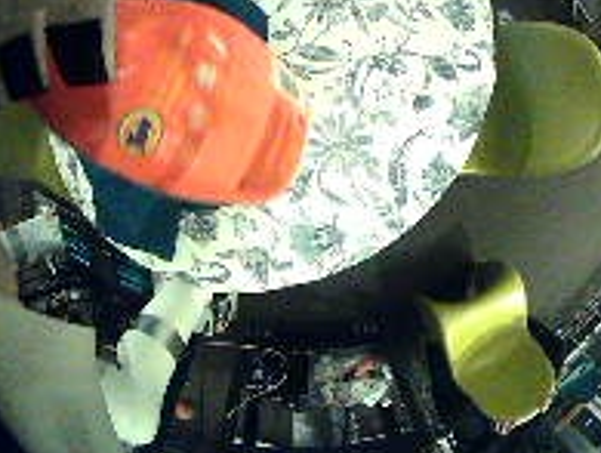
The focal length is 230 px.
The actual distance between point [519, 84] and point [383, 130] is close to 0.579 metres.
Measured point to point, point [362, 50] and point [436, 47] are 0.131 metres apart.
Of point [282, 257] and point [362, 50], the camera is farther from point [282, 257].
